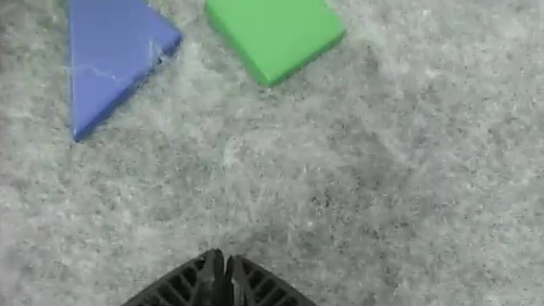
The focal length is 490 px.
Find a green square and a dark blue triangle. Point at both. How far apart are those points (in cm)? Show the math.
Green square: at (276, 18), depth ~ 17.3 cm
Dark blue triangle: at (110, 37), depth ~ 16.0 cm
Gap across the image ~ 5.6 cm
Depth gap = 17.3 - 16.0 = 1.3 cm
Straight-line distance = sqrt(gap across the image**2 + depth gap**2) = sqrt(5.6**2 + 1.3**2) = 5.7 cm
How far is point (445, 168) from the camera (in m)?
0.181
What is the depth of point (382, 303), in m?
0.165
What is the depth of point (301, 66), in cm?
17.5
